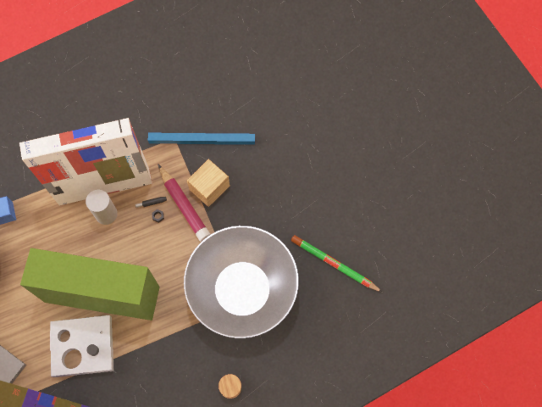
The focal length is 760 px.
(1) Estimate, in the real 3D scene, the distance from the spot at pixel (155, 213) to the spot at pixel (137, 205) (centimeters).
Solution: about 2.8 cm
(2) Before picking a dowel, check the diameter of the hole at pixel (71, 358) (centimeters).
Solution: about 2.7 cm
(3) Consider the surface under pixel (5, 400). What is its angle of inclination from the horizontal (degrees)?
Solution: about 72 degrees
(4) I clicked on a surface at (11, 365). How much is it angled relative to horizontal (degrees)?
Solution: about 0 degrees
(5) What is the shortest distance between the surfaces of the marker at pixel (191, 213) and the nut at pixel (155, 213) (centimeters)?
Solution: about 2.2 cm
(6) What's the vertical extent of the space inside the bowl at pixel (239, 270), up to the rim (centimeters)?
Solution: about 4.8 cm
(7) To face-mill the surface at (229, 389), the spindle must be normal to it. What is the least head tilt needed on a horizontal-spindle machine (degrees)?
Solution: about 90 degrees
